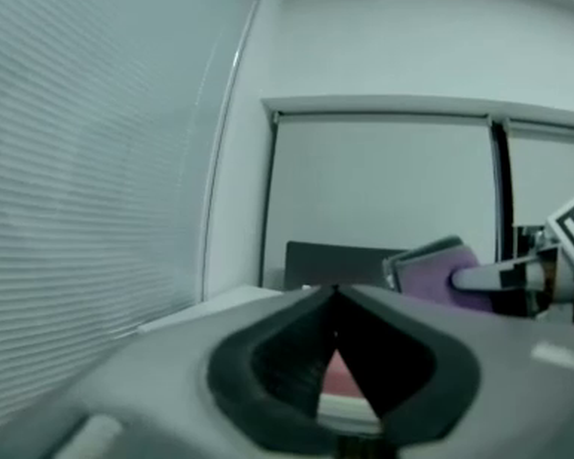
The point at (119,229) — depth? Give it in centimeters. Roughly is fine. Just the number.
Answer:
63
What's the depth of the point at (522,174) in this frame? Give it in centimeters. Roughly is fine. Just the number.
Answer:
85
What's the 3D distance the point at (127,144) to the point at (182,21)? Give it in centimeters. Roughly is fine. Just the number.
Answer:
51
